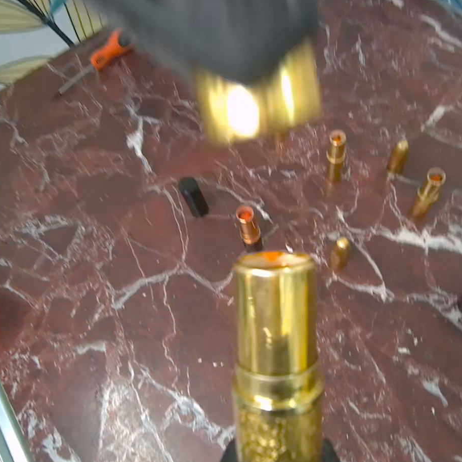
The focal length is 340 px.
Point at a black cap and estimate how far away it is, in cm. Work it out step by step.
Pixel: (189, 186)
Edge pixels: (183, 177), (202, 215)
Size in pixels = √((202 - 183)² + (215 - 177)²) = 42 px
Actual size ≈ 4.4 cm
Distance from the camera = focal length · actual size / size in pixels = 340 · 4.4 / 42 = 35.6 cm
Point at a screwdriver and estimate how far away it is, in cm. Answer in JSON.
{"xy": [118, 45], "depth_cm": 48.9}
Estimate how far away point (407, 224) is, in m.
0.365
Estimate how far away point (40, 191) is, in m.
0.421
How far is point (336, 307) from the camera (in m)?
0.337
